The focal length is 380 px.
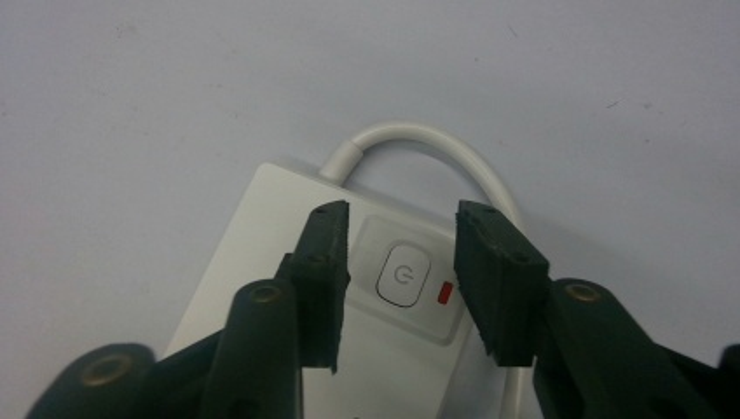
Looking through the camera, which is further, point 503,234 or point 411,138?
point 411,138

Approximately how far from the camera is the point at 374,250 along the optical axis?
11.9cm

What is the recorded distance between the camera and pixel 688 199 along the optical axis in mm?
138

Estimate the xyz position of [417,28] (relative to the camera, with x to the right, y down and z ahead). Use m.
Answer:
(0.021, -0.079, 0.165)

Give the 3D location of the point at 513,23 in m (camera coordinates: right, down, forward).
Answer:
(0.062, -0.079, 0.161)

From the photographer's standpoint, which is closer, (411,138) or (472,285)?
(472,285)

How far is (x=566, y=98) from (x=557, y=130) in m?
0.014

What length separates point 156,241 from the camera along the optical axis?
15.5cm

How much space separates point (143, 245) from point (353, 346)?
10.0 cm

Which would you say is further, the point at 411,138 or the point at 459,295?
the point at 411,138

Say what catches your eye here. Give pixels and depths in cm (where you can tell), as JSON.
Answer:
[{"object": "small red indicator light", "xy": [444, 294], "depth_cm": 11.4}, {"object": "square power button", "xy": [402, 276], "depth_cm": 11.6}, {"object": "white cord", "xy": [437, 145]}]

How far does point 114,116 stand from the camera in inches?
6.71

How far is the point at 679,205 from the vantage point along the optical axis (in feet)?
0.453

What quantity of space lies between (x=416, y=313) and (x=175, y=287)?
98mm

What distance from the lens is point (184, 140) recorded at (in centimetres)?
16.4

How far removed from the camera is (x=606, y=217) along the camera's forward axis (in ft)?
0.458

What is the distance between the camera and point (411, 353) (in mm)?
113

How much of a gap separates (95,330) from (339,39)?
0.516 ft
